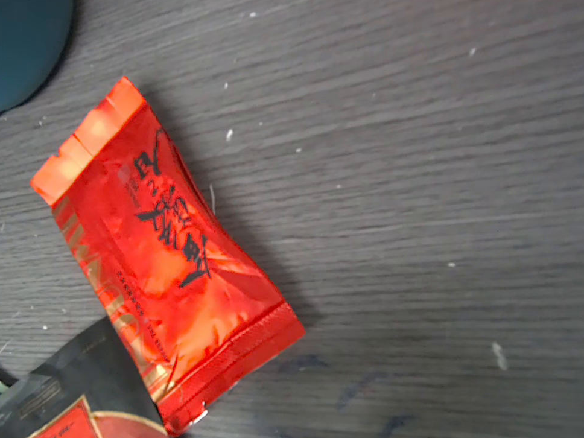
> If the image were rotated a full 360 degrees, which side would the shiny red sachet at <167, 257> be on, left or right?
Left
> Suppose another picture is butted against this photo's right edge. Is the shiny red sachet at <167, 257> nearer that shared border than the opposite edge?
No
